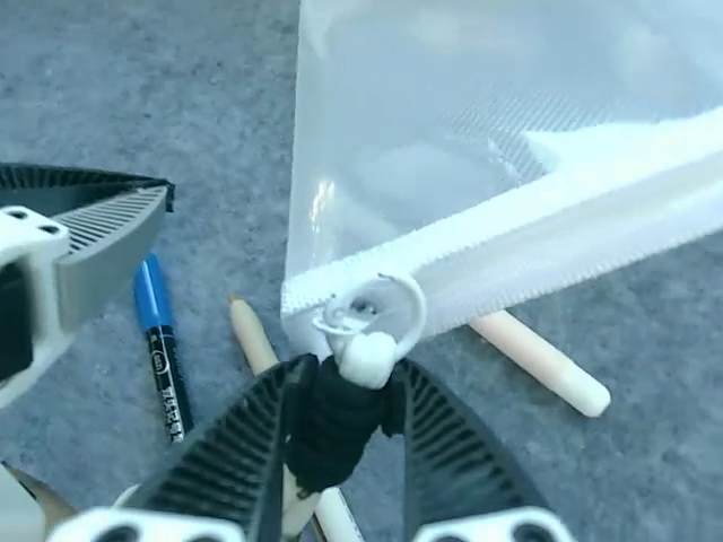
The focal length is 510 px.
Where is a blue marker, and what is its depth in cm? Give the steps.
Location: (159, 339)
Edges: (148, 350), (175, 344)
Apparent span = √((175 − 148)² + (350 − 344)²) = 28 px
Physical span ≈ 1.1 cm
Depth = focal length × physical span / apparent span = 510 × 1.1 / 28 = 20.0 cm
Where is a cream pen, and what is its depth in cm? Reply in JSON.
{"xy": [541, 360], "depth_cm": 16.6}
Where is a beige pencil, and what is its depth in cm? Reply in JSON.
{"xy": [255, 339], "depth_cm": 20.1}
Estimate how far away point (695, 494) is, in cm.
14.9
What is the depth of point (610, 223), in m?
0.130
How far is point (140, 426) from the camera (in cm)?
20.8
